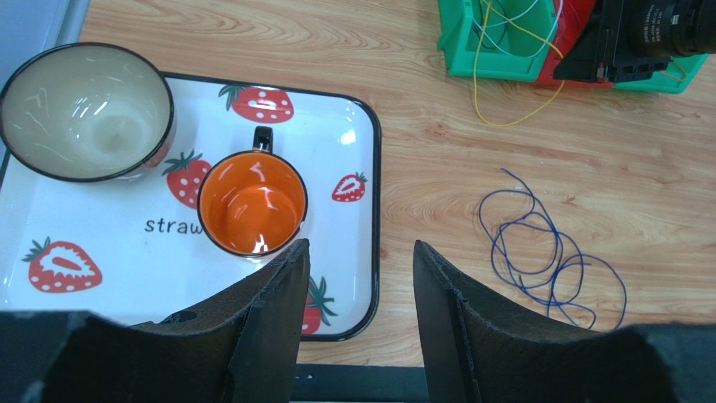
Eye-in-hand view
Input: To retreat from the beige bowl at pixel (88, 126), should a gripper at the image's centre head right or left in the picture?
Output: Right.
Input: Going by the picture, should the strawberry-print tray at pixel (108, 252) be shifted left or right to make it more off-centre?
Output: Left.
